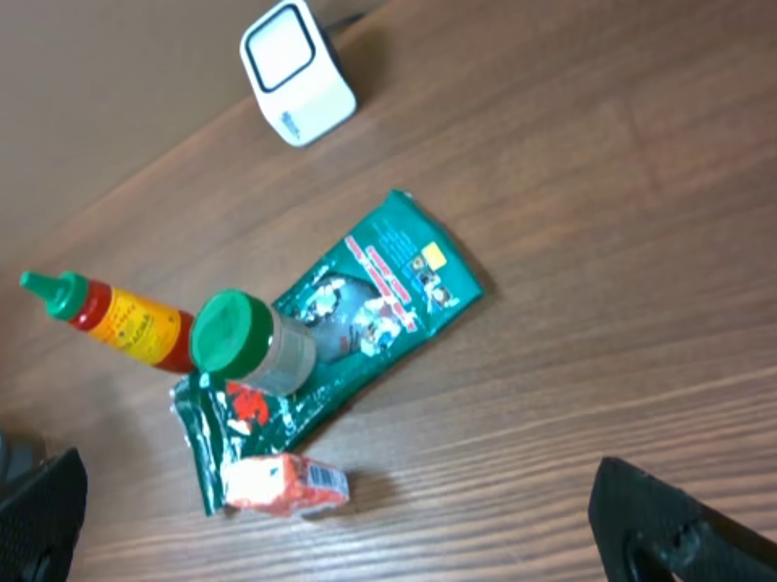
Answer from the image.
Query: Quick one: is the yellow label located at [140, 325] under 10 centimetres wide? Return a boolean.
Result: True
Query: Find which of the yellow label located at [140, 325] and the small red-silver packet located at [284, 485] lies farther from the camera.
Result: yellow label
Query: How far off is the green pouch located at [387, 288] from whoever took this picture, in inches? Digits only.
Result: 16.2
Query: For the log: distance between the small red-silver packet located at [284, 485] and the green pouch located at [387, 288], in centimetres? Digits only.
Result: 16.5
